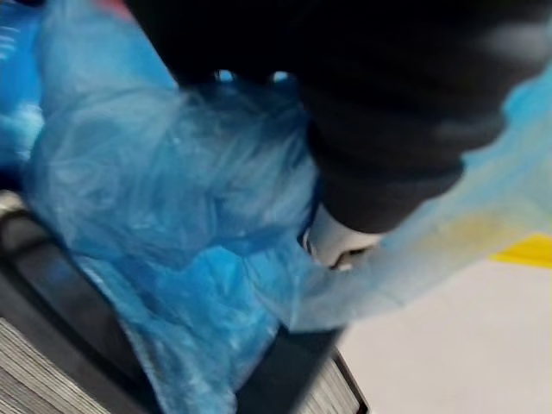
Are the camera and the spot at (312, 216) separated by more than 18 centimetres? No
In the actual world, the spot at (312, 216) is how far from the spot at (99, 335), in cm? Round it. It comes to 14 centimetres.
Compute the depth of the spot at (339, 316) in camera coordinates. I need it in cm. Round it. 12 centimetres, roughly.
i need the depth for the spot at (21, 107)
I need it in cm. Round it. The spot at (21, 107) sits about 15 centimetres away.
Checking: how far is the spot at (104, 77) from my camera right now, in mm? Roughly 100 millimetres from the viewpoint.
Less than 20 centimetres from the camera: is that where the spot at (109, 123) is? Yes
